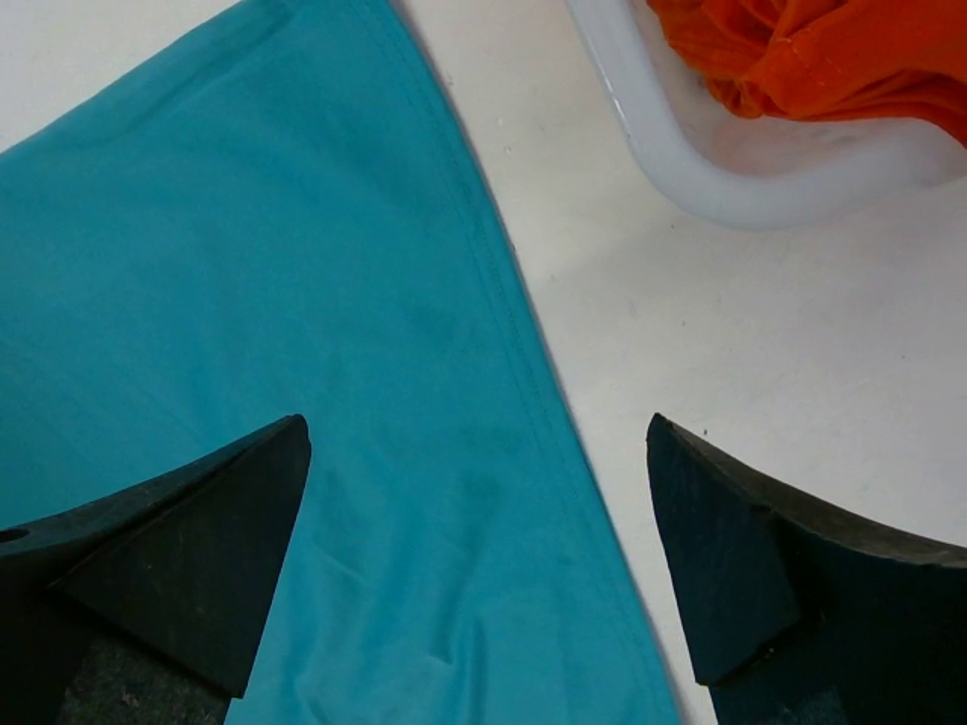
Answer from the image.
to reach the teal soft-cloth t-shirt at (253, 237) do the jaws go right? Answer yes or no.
No.
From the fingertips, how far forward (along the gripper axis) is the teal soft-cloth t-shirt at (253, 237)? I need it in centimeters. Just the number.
14.0
